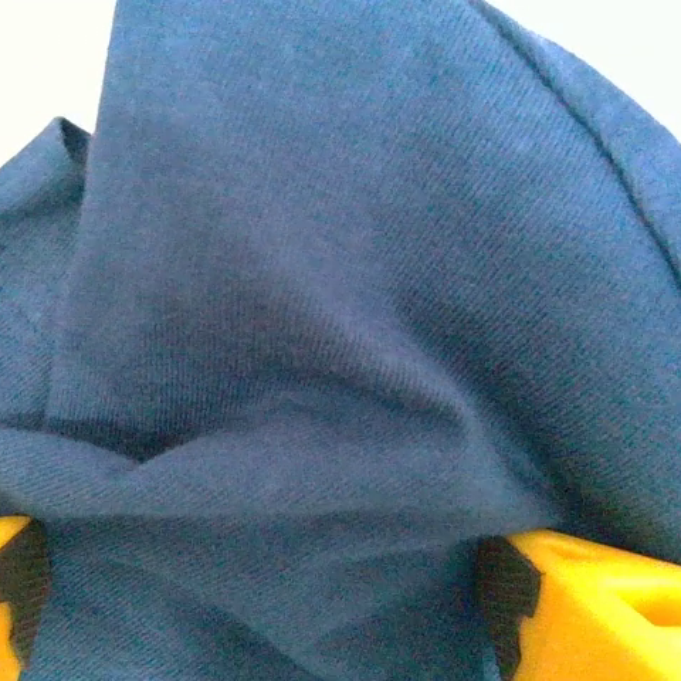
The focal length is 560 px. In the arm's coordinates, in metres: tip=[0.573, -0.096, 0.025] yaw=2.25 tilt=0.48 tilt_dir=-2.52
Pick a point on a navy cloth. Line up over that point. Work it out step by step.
Navy cloth: pixel (237, 319)
Where the gripper would land: (263, 548)
Gap right in the image: about -0.005 m
Gap up in the image: about 0.037 m
Image right, in the arm's axes = (cos(yaw), sin(yaw)) = (cos(2.25), sin(2.25)) = (-0.628, 0.778)
Image up, in the arm's axes = (-sin(yaw), cos(yaw)) = (-0.778, -0.628)
Move = gap right * image right + gap up * image up = -0.005 * (-0.628, 0.778) + 0.037 * (-0.778, -0.628) = (-0.026, -0.027) m
Target = tip + move = (0.573, -0.096) + (-0.026, -0.027) = (0.547, -0.123) m
Length of the move = sqrt((-0.026)^2 + (-0.027)^2) = 0.037 m
Lined up already (within 0.02 m)? 0.037 >= 0.02, so no
